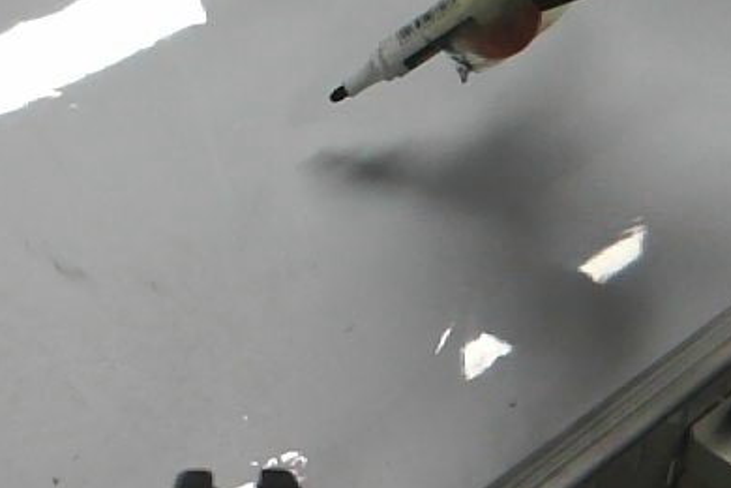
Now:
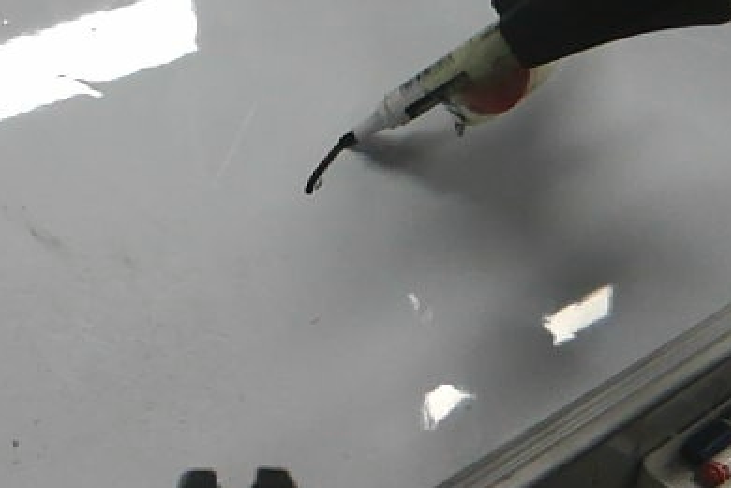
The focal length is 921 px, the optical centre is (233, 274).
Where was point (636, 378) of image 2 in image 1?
[682, 358]
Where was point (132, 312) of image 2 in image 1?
[162, 337]
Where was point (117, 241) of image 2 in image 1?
[142, 265]
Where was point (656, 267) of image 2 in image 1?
[696, 241]
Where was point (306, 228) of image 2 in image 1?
[331, 233]
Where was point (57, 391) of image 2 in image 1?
[93, 425]
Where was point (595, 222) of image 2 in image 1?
[630, 200]
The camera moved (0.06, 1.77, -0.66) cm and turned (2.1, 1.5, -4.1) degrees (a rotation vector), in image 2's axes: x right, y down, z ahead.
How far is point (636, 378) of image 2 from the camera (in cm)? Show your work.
Match in image 1: (682, 358)
Lens distortion: small
Without the rotation = (682, 358) rotated by (-2.1, -1.5, 4.1) degrees = (646, 422)
Disparity in y = 422 − 378 = 44 px
Pixels from centre = 422 − 274 = 148 px
Depth = (focal length × move down − pixels from centre × move ahead) ÷ disparity = (921 × 1.77 − 148 × (-0.66)) ÷ 44 = (1630.17 − (-97.68)) ÷ 44 = 1727.85 ÷ 44 = 39.3 cm
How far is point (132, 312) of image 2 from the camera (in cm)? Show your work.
Match in image 1: (162, 337)
Lens distortion: small
Without the rotation = (162, 337) rotated by (-2.1, -1.5, 4.1) degrees = (132, 365)
Disparity in y = 365 − 312 = 53 px
Pixels from centre = 365 − 274 = 91 px
Depth = (focal length × move down − pixels from centre × move ahead) ÷ disparity = (921 × 1.77 − 91 × (-0.66)) ÷ 53 = (1630.17 − (-60.06)) ÷ 53 = 1690.23 ÷ 53 = 31.9 cm
